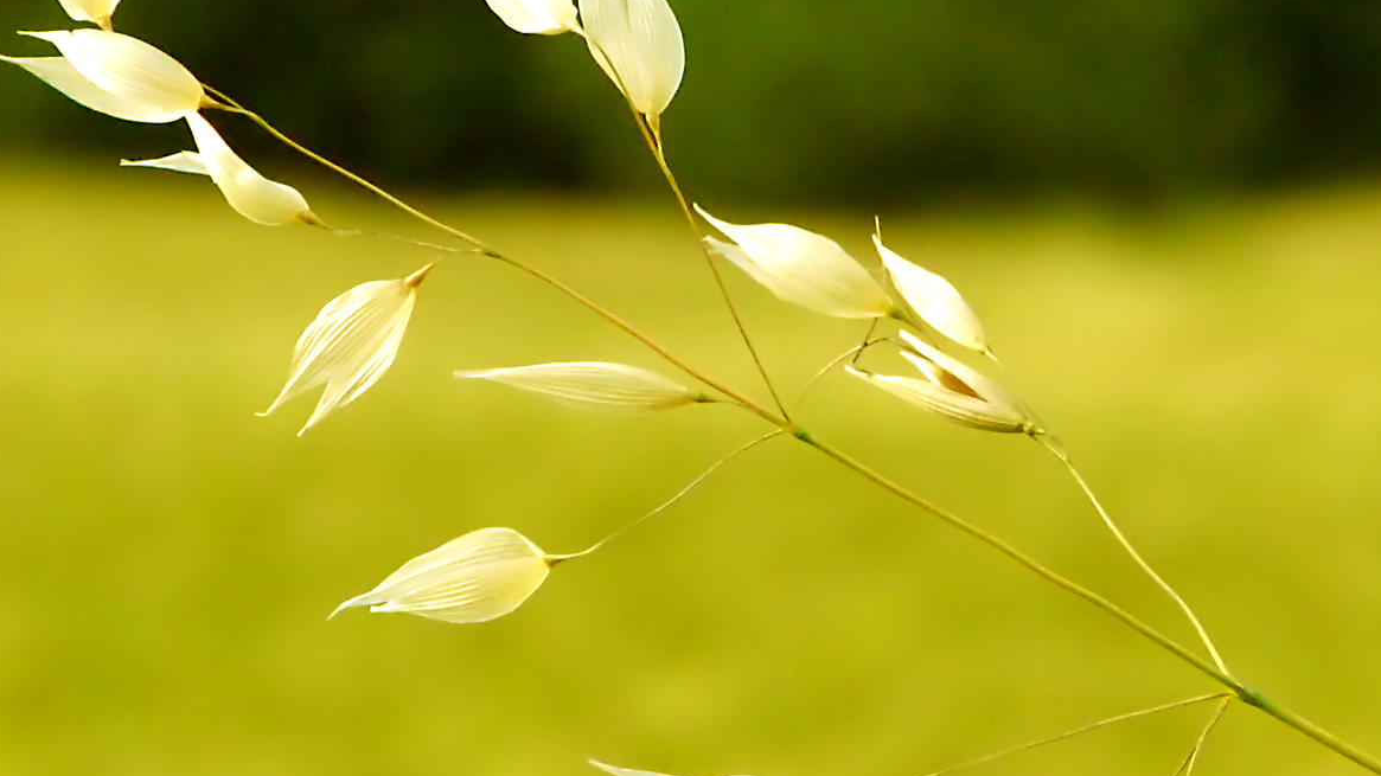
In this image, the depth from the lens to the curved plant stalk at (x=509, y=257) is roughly 217 mm.
